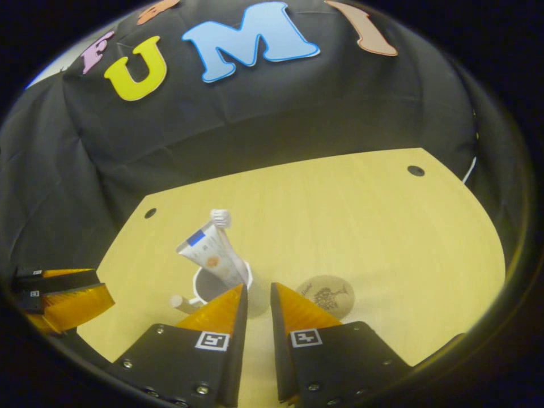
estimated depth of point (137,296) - 277mm
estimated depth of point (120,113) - 446mm
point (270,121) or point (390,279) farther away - point (270,121)
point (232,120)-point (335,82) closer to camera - point (335,82)
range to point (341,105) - 431mm
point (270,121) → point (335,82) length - 246mm
